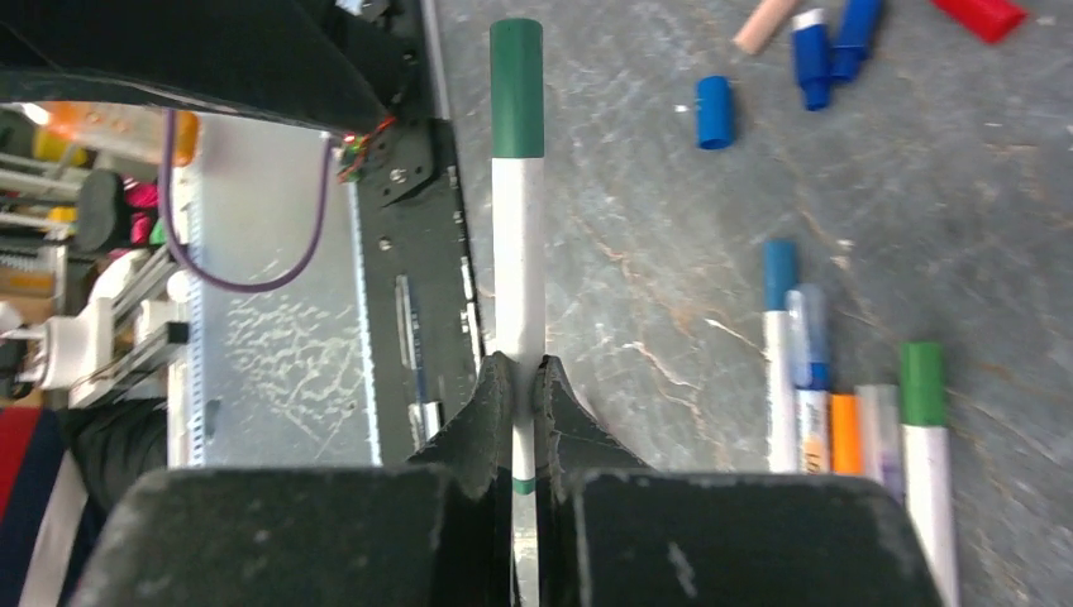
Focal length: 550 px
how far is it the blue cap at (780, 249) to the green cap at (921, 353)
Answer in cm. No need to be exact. 7 centimeters
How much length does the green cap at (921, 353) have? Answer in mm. 30 millimeters
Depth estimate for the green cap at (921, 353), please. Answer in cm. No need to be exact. 20 centimeters
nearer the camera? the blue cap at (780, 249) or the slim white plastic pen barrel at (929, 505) The slim white plastic pen barrel
